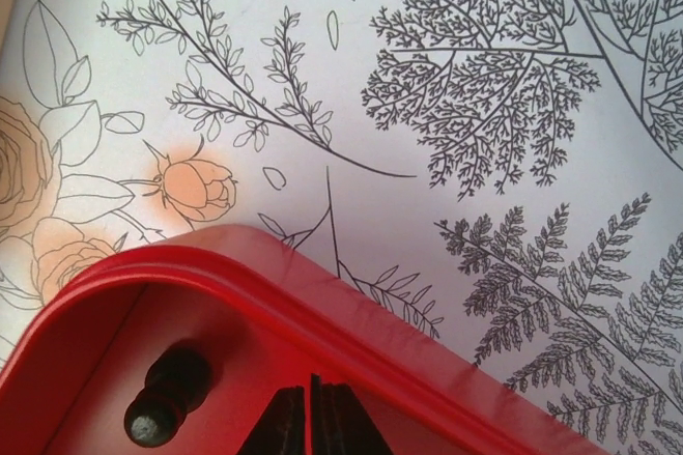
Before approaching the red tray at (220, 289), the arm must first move 0.5 inches left and 1.7 inches up.
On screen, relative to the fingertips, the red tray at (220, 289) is higher.
